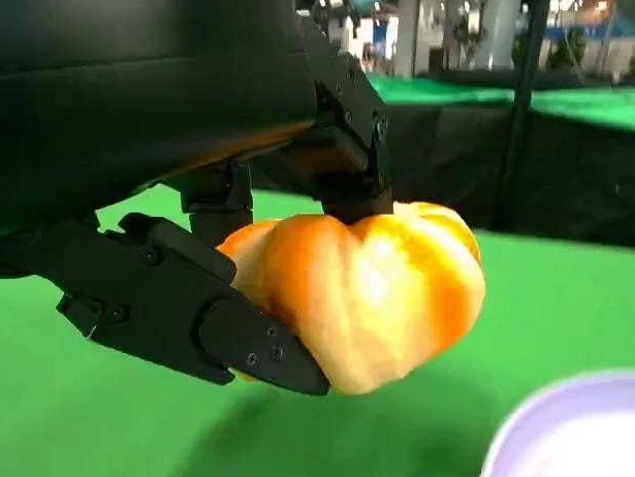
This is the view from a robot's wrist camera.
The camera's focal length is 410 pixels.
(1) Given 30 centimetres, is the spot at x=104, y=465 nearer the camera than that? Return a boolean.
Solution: true
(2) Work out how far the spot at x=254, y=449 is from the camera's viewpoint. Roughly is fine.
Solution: 17 centimetres
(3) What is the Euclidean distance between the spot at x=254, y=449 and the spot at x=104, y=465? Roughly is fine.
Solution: 6 centimetres
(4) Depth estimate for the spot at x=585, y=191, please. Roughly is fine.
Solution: 66 centimetres
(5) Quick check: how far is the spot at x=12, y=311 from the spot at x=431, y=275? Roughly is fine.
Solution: 29 centimetres
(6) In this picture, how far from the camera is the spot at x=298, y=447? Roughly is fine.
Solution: 18 centimetres
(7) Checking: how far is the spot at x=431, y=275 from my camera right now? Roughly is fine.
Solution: 12 centimetres
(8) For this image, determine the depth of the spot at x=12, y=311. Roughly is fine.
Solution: 28 centimetres
